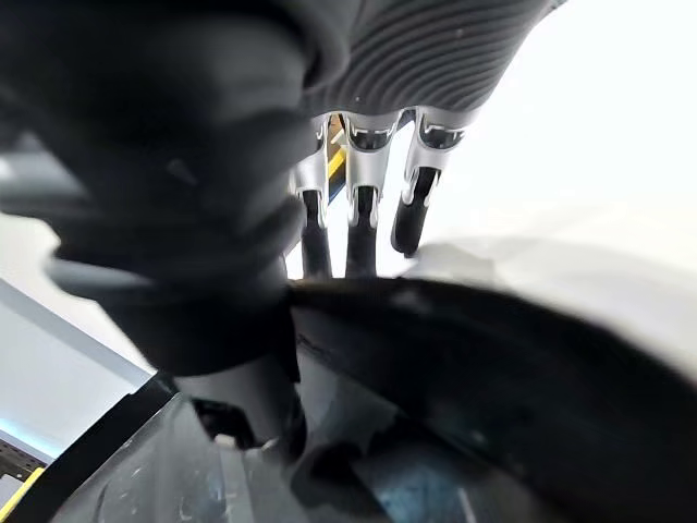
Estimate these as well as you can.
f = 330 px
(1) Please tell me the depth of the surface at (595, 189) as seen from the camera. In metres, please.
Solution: 0.101 metres.
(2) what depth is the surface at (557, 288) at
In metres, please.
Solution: 0.100 metres.
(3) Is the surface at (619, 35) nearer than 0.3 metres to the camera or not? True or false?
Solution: True.
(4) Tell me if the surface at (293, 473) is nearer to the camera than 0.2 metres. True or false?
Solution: True.
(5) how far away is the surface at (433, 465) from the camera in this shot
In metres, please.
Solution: 0.074 metres.
